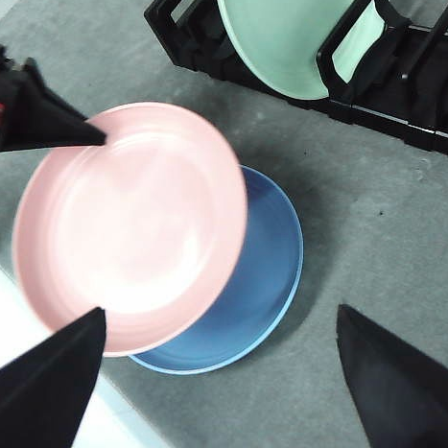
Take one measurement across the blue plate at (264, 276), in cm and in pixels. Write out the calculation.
Real size ≈ 17.0 cm
Edge pixels: (184, 374), (288, 198)
Size in pixels = √((288 - 184)² + (374 - 198)²) = 204 px
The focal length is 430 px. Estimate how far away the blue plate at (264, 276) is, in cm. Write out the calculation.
Depth = focal length × real size / size in pixels = 430 × 17.0 / 204 = 35.8 cm
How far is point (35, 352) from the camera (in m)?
0.094
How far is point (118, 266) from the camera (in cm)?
35.2
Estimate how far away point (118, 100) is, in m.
0.565
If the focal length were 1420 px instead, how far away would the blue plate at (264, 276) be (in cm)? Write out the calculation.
Depth = focal length × real size / size in pixels = 1420 × 17.0 / 204 = 118.3 cm
